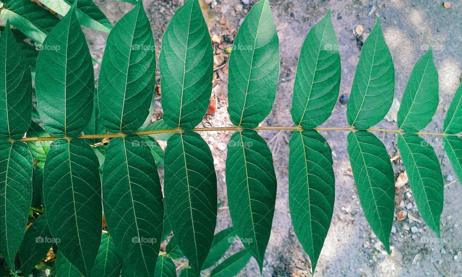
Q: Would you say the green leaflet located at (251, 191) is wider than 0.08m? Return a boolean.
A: false
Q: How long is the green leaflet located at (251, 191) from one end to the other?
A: Maybe 0.102m.
